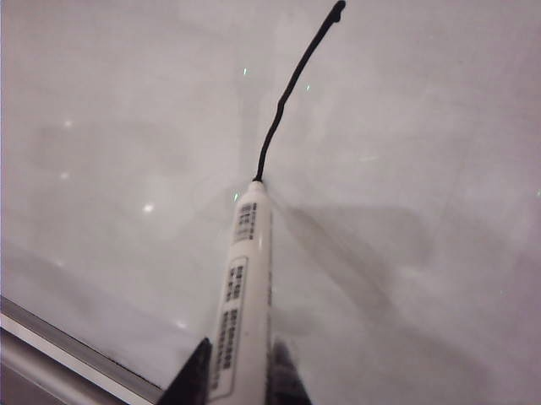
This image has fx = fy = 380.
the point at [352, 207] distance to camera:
161 mm
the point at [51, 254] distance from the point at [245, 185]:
158 mm
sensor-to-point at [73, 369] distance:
282 mm
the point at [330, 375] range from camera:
200 mm
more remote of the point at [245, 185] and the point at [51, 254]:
the point at [51, 254]
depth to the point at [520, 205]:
137 mm
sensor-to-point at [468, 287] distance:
155 mm
